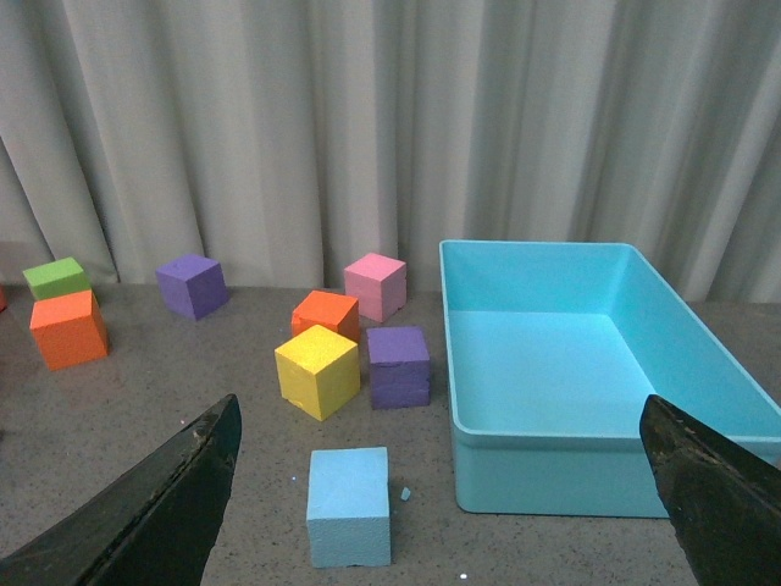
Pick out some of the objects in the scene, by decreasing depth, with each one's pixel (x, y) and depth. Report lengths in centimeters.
1. purple cube: [192, 286]; 61.4 cm
2. green cube: [62, 276]; 61.1 cm
3. pink cube: [378, 282]; 60.9 cm
4. blue plastic bin: [555, 352]; 57.3 cm
5. orange cube: [68, 330]; 53.0 cm
6. orange cube: [338, 313]; 53.0 cm
7. purple cube: [399, 357]; 46.6 cm
8. yellow cube: [319, 369]; 45.0 cm
9. light blue cube: [348, 503]; 33.7 cm

